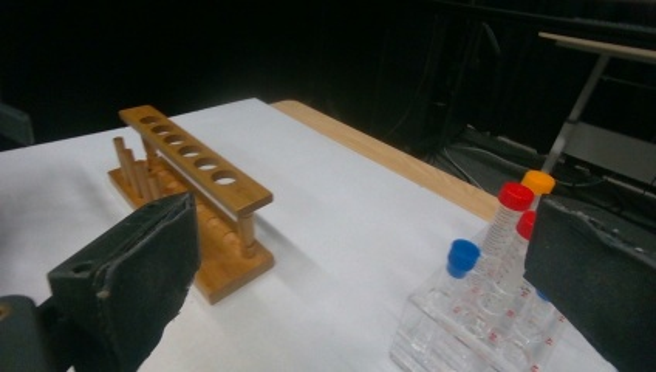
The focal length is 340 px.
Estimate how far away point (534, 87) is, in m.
1.876
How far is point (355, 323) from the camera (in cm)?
27.9
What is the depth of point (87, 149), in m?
0.474
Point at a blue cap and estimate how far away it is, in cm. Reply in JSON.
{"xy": [466, 251], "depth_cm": 19.2}
